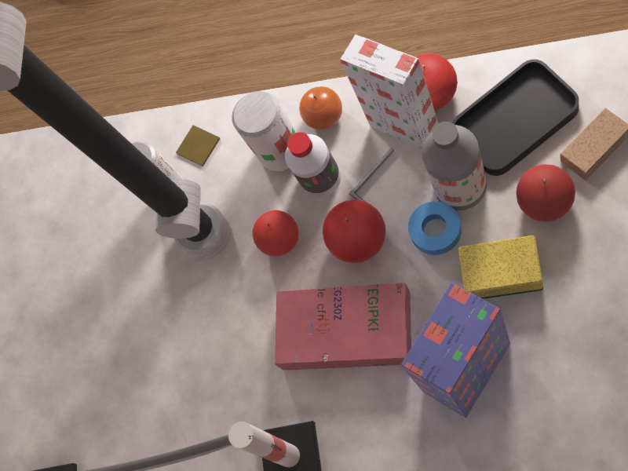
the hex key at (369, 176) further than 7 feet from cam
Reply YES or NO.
NO.
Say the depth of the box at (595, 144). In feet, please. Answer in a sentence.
The camera sees the box at (595, 144) at a depth of 4.0 feet.
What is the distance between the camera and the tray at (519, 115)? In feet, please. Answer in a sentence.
In this image, the depth of the tray at (519, 115) is roughly 4.2 feet.
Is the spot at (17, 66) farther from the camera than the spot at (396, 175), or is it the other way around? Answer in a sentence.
Between the spot at (17, 66) and the spot at (396, 175), the greater distance from the camera belongs to the spot at (396, 175).
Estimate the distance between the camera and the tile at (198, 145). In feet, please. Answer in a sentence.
From the viewpoint of this photo, the tile at (198, 145) is 4.5 feet away.
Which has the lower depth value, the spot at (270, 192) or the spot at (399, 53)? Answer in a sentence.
For the spot at (270, 192) versus the spot at (399, 53), closer to the camera is the spot at (399, 53).
